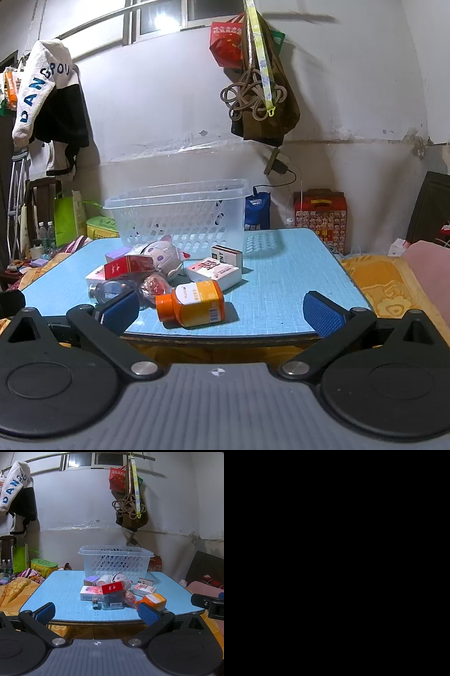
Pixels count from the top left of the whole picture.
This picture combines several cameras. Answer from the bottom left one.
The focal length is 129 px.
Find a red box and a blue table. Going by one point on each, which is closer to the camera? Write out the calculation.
Red box: pixel (113, 587), depth ≈ 32.9 cm
Blue table: pixel (61, 590), depth ≈ 44.2 cm
Comparison: 32.9 < 44.2
Closer to the camera: red box
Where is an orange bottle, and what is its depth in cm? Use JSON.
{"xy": [153, 601], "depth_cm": 29.7}
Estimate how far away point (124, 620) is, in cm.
29.1
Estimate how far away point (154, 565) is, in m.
1.240
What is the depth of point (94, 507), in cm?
115.0
